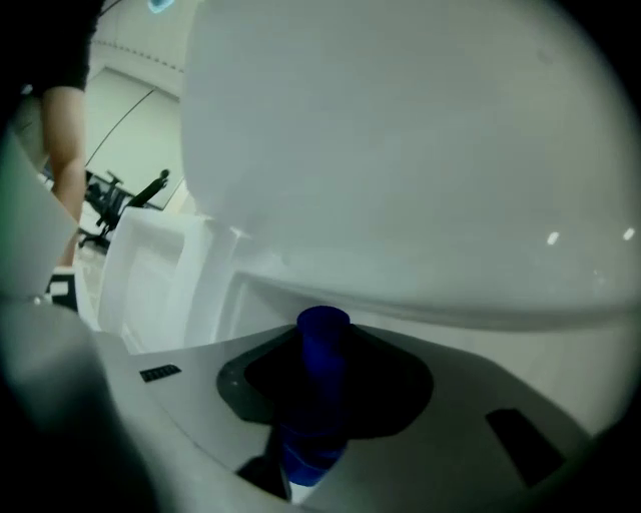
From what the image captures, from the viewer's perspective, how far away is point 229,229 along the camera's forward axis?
9.9 cm

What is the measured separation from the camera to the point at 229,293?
8.6 cm

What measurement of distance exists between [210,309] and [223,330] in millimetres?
16

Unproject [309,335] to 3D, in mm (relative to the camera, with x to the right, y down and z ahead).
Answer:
(-8, 55, 94)

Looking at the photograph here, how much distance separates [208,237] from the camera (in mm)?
94

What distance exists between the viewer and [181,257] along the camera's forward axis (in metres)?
0.089

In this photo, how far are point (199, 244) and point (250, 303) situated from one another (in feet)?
0.191

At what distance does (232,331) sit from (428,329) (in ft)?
0.538

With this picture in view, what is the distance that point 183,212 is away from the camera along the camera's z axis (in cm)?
9.9

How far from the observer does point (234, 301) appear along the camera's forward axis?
0.277 ft

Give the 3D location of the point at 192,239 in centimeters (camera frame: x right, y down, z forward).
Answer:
(-9.7, -1.0, 9.3)

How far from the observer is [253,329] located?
0.086m

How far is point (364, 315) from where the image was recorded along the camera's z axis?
0.422ft

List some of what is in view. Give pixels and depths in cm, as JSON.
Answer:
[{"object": "blue cloth", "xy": [323, 336], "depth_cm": 9.5}]
